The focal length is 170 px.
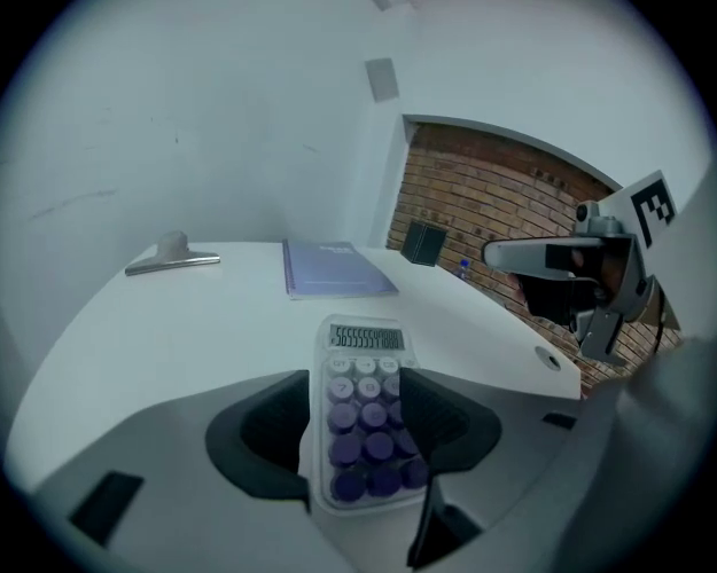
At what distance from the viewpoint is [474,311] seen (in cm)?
34.5

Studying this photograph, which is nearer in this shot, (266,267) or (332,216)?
(266,267)

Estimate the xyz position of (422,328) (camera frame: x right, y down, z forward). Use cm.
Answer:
(10.1, 6.6, 25.9)

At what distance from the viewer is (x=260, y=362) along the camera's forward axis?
15.5 centimetres

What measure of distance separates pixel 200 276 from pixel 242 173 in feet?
1.540

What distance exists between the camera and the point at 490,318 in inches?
13.18

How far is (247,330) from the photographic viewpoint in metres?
0.184

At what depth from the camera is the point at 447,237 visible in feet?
3.321

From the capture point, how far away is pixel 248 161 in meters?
0.476

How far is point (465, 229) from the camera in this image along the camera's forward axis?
939 millimetres

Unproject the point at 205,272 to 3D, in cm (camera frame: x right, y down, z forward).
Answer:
(-28.4, -2.7, 26.2)

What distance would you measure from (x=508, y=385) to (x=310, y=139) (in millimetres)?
995

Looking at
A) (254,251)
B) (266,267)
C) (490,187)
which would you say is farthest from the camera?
(490,187)

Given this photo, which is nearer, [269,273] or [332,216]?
[269,273]

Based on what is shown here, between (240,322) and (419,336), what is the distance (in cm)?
24.4

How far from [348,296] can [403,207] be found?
3.434 feet

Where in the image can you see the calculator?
(364,421)

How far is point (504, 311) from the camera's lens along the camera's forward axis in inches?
15.05
